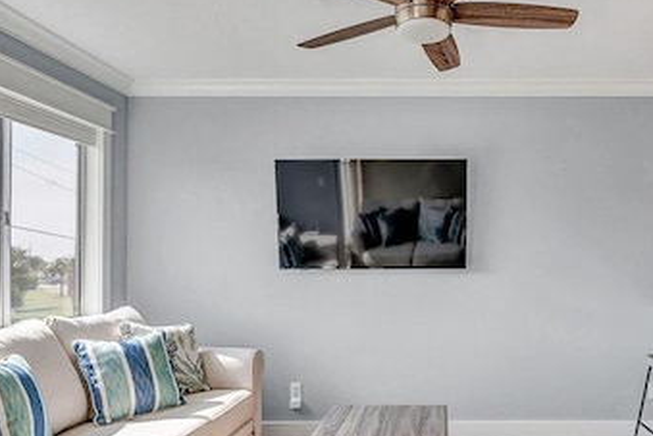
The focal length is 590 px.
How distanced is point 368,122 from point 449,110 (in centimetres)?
53

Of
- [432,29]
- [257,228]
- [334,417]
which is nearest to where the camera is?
[432,29]

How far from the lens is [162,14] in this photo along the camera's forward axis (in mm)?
3039

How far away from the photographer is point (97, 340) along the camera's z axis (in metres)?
3.24

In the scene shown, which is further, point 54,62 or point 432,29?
point 54,62

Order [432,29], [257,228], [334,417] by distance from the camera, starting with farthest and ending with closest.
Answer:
1. [257,228]
2. [334,417]
3. [432,29]

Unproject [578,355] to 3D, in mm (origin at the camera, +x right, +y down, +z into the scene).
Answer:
(1632, 889, 3533)

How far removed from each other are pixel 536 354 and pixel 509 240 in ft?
2.50

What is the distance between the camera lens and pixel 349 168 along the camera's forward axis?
3788 millimetres

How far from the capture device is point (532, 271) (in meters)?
3.63

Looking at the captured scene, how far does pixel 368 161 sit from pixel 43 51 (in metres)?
1.84

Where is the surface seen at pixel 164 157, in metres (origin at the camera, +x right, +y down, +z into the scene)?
(-1.02, -0.38, 4.13)

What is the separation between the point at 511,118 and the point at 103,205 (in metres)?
2.63

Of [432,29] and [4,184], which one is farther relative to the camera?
[4,184]

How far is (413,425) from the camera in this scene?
8.36ft

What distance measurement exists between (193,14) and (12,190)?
4.50 ft

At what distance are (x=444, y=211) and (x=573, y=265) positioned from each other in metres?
0.91

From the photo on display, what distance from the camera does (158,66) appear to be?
383cm

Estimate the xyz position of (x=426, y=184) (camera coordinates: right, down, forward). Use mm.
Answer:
(650, -213, 3707)

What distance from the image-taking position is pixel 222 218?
13.2 feet

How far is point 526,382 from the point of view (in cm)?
358

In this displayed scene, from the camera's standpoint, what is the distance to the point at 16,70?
129 inches

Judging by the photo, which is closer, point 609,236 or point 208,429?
point 208,429
